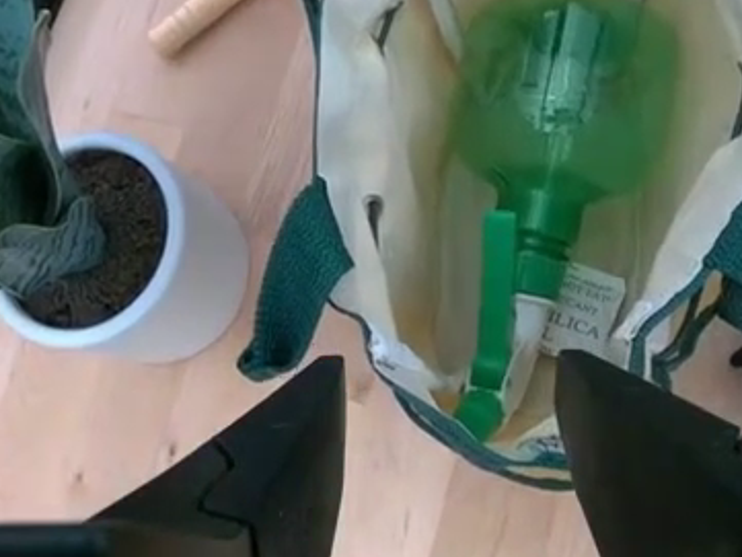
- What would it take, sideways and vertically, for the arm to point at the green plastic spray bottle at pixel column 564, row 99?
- right by 5.7 cm / up by 2.6 cm
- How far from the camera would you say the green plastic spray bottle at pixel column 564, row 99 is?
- approx. 25.1 cm
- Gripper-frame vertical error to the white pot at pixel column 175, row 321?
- down by 6.9 cm
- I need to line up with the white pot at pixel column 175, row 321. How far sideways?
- left by 10.1 cm
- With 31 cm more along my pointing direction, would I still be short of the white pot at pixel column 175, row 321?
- no
